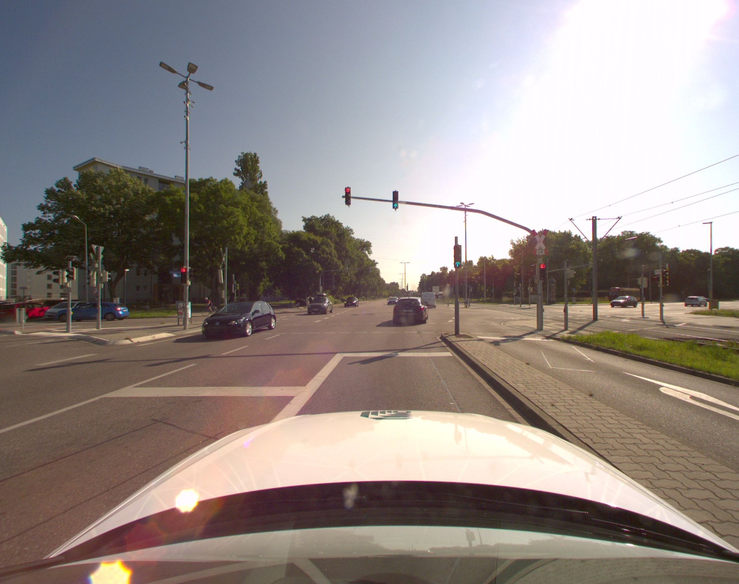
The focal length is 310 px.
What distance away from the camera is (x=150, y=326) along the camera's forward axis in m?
17.5

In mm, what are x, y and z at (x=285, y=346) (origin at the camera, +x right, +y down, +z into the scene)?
(-2585, 1661, 9727)

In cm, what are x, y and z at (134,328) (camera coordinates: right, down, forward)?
(-1209, 187, 1647)

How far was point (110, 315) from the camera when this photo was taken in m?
24.4

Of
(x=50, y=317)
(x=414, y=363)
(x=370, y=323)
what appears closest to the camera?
(x=414, y=363)

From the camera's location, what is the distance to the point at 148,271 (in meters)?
48.4

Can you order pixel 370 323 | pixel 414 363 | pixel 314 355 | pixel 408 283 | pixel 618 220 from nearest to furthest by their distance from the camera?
1. pixel 414 363
2. pixel 314 355
3. pixel 370 323
4. pixel 618 220
5. pixel 408 283

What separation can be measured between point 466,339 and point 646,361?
14.4ft

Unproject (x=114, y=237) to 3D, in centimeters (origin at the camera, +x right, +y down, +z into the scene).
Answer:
(-3015, -635, 3804)

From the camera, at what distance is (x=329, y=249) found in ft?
161

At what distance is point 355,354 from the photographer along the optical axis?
805 cm

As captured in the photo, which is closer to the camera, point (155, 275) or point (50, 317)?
point (50, 317)

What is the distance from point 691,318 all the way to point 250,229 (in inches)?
1684

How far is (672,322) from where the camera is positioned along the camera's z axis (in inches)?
723

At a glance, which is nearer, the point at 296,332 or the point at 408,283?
the point at 296,332

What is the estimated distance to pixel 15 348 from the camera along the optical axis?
11091mm

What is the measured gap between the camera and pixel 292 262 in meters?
45.0

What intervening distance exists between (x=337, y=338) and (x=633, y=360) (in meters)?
8.60

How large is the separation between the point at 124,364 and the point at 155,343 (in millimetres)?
3723

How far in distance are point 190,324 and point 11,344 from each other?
6645mm

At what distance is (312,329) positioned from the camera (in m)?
14.6

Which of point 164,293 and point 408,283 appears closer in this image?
point 408,283

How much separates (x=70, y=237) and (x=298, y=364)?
43.0 m
